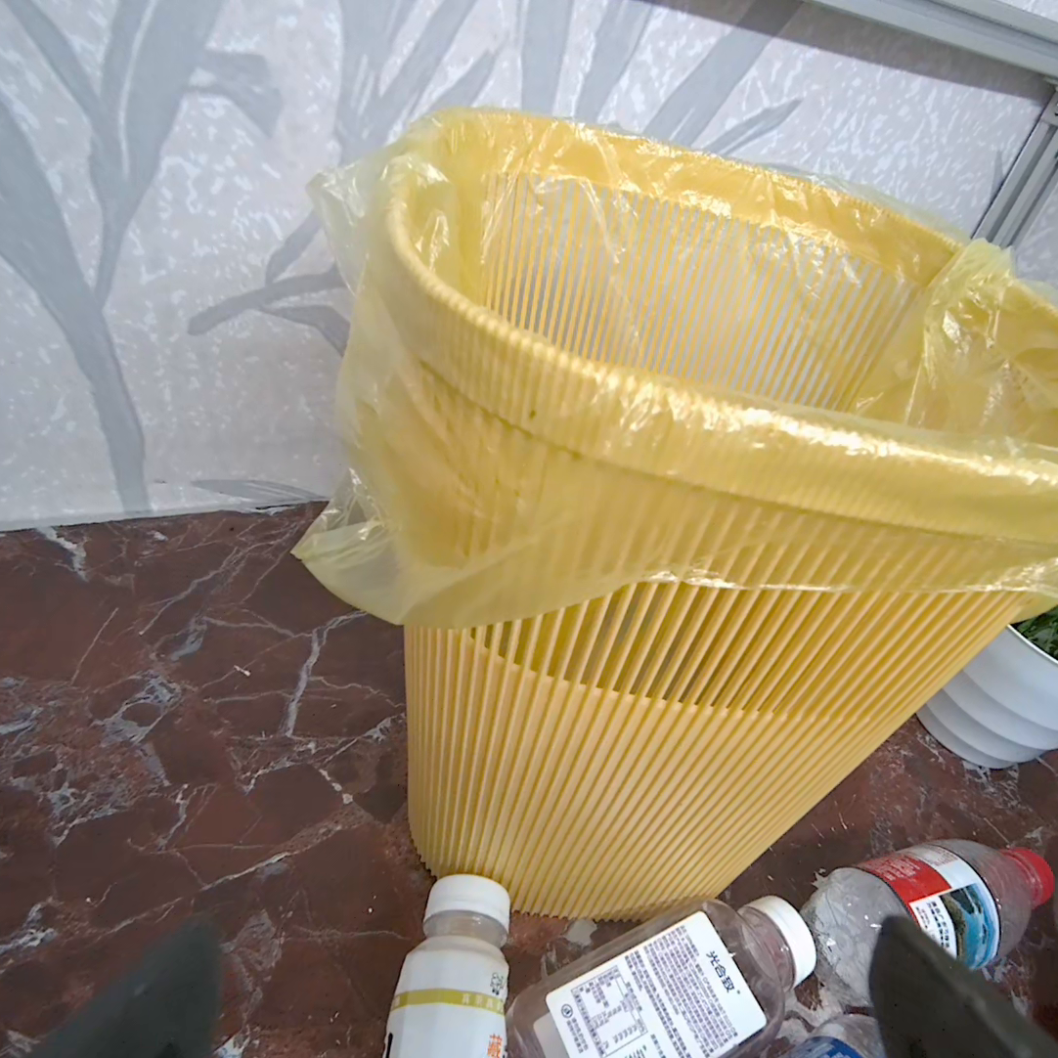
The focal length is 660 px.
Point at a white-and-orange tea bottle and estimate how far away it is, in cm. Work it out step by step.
Pixel: (445, 1036)
Edge pixels: (389, 1021), (504, 1031)
Size in the image = sqrt((504 - 389)^2 + (1031 - 1021)^2) = 115 px
True size: about 4.7 cm
Distance from the camera = focal length * true size / size in the image = 660 * 4.7 / 115 = 27.0 cm
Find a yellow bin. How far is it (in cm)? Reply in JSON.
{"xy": [738, 446], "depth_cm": 14.1}
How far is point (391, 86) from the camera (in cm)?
41.8
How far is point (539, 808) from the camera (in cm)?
27.3
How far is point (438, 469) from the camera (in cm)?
18.0
